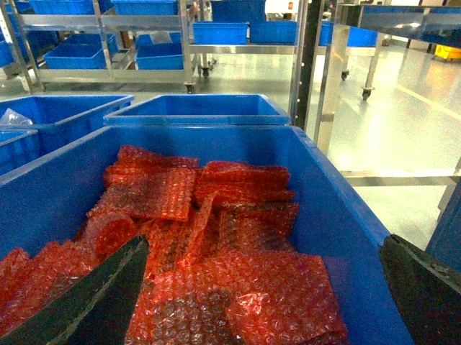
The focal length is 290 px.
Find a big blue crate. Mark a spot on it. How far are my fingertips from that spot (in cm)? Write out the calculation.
Where the fingertips would meet: at (261, 243), depth: about 10.1 cm
Big blue crate: at (170, 109), depth: about 95.7 cm
Ahead = object depth - fingertip depth = 95.7 - 10.1 = 85.6 cm
Right of the fingertips: about -22.5 cm
Down from the fingertips: about -25.1 cm
Total distance = sqrt(ahead^2 + right^2 + down^2) = sqrt(85.6^2 + (-22.5)^2 + (-25.1)^2) = 92.0 cm
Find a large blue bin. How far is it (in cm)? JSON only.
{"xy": [60, 186], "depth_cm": 36.1}
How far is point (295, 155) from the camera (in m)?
0.46
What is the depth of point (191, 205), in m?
0.41
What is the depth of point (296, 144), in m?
0.46
